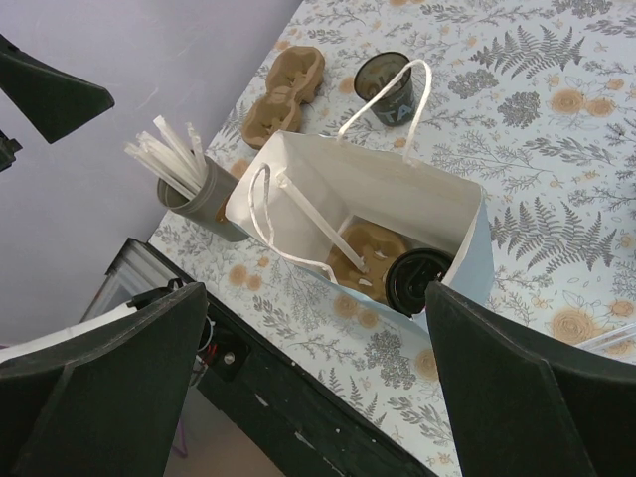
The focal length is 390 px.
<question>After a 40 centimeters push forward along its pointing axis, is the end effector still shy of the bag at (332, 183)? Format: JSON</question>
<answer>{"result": false}</answer>
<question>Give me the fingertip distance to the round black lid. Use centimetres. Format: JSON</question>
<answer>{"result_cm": 30.9}</answer>
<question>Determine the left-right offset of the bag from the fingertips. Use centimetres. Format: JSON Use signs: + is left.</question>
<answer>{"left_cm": -1.7}</answer>
